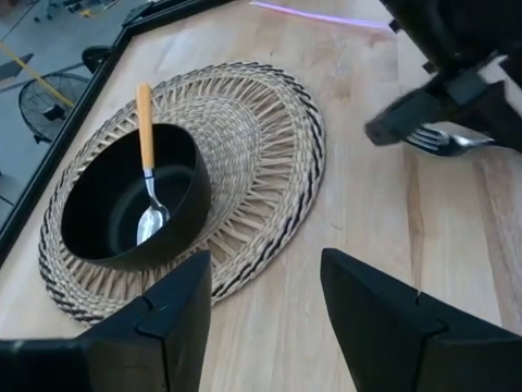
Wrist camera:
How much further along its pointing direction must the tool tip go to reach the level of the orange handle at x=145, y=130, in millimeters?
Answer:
About 271 millimeters.
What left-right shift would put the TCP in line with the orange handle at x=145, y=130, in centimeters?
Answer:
Should be 10.0 centimeters to the left.
